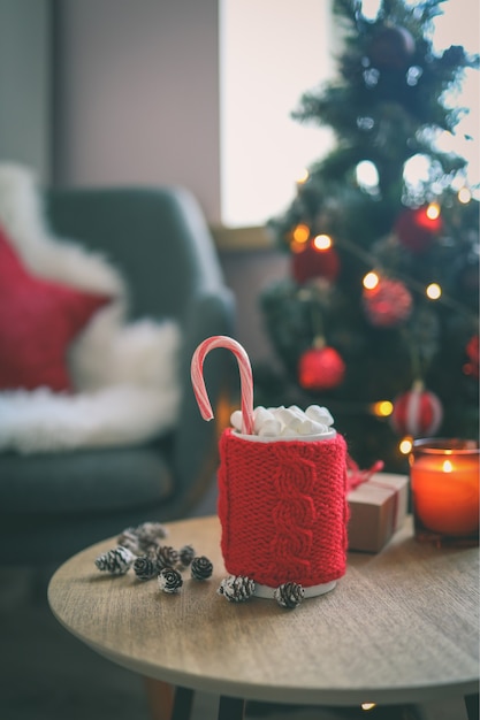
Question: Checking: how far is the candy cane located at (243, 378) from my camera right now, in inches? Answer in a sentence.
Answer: The candy cane located at (243, 378) has a depth from the camera of 33.2 in.

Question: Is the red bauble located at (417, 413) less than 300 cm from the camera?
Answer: Yes.

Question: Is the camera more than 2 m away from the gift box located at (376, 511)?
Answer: No.

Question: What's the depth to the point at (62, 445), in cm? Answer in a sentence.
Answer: Along the camera's viewing axis, the point at (62, 445) is 131.0 cm out.

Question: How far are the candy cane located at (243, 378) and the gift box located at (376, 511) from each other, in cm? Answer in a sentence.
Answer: The actual distance between the candy cane located at (243, 378) and the gift box located at (376, 511) is close to 16.4 cm.

